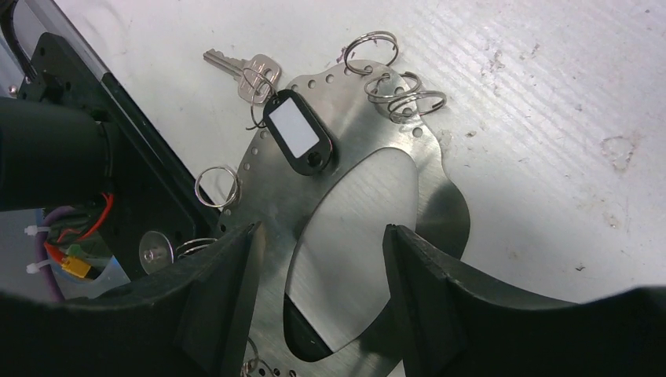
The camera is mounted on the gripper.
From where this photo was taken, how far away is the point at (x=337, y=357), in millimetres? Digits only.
167
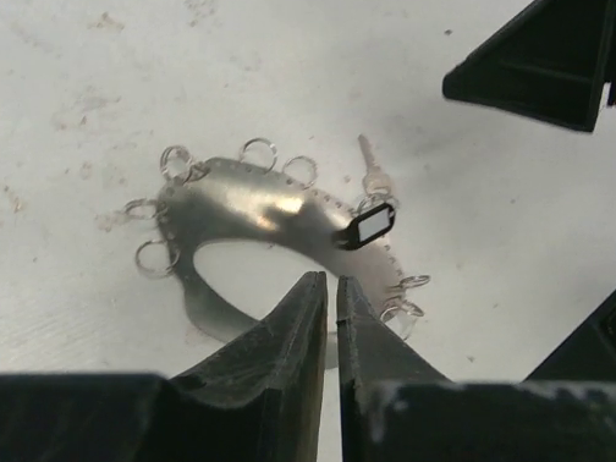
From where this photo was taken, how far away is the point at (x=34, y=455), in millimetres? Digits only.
32
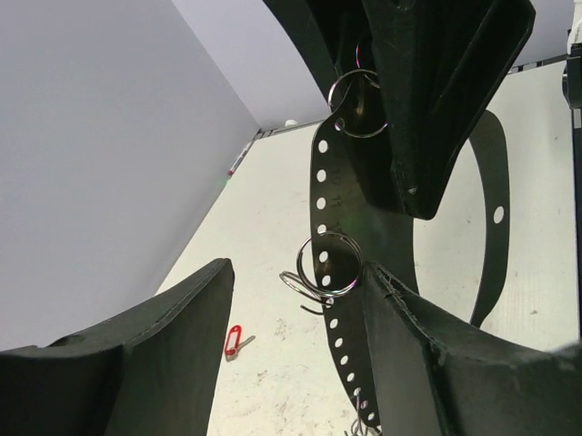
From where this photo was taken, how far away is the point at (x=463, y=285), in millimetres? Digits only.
448
